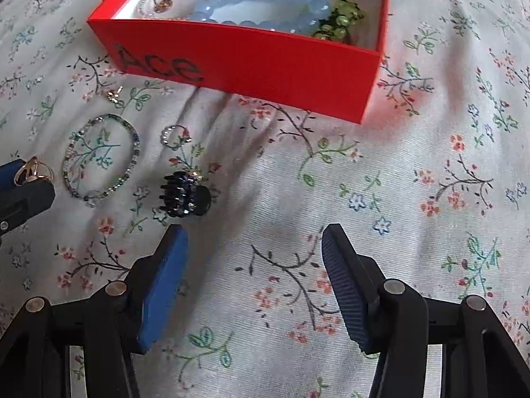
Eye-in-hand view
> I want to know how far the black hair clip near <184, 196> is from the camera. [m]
0.144 m
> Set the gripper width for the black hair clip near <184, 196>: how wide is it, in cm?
2.6 cm
